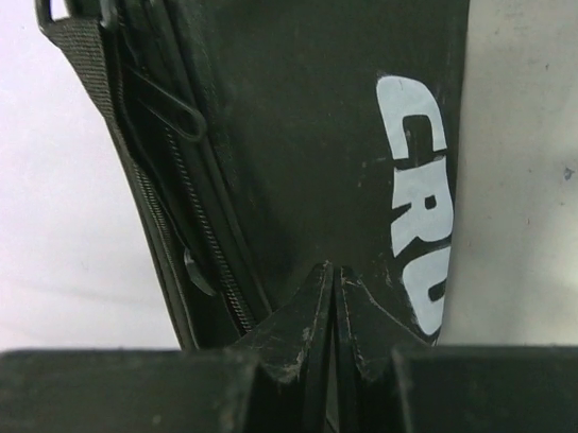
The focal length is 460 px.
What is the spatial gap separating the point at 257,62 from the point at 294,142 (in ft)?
0.096

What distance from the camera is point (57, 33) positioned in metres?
0.116

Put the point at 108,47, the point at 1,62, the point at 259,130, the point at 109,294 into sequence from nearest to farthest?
the point at 108,47, the point at 259,130, the point at 1,62, the point at 109,294

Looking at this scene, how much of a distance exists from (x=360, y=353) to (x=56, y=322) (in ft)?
2.246

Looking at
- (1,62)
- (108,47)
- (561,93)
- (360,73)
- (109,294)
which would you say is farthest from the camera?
(109,294)

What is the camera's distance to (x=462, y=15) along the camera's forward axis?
8.64 inches

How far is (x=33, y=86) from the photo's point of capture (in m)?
0.568

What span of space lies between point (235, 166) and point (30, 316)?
2.026 ft

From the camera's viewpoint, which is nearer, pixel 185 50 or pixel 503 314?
pixel 185 50

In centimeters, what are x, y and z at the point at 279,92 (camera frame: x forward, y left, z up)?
(14.9, 0.2, 4.0)

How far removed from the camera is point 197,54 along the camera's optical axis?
12.5 centimetres

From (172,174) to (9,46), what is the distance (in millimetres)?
536

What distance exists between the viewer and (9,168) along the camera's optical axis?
0.581m

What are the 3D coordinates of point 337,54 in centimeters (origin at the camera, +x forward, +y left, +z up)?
(16.3, -1.8, 5.8)

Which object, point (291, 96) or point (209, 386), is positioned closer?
point (209, 386)

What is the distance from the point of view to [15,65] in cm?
55.6

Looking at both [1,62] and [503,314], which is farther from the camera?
[1,62]

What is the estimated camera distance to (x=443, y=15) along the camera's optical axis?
0.206 m

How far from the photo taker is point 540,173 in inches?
8.24

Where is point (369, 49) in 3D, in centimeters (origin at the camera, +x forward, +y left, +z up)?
(17.3, -3.1, 6.4)

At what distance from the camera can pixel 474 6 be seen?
9.69 inches

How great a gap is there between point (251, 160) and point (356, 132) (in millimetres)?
50

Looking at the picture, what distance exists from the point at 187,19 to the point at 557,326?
0.198 metres
